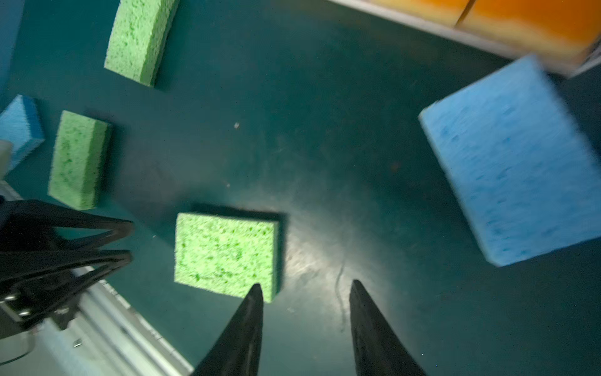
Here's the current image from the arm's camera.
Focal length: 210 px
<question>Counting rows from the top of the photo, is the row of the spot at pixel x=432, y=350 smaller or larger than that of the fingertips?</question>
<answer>larger</answer>
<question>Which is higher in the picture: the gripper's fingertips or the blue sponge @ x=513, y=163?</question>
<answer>the blue sponge @ x=513, y=163</answer>
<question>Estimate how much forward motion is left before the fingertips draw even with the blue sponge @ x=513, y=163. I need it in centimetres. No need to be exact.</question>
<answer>7 cm</answer>
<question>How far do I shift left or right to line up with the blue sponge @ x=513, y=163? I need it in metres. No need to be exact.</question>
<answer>right by 0.15 m</answer>
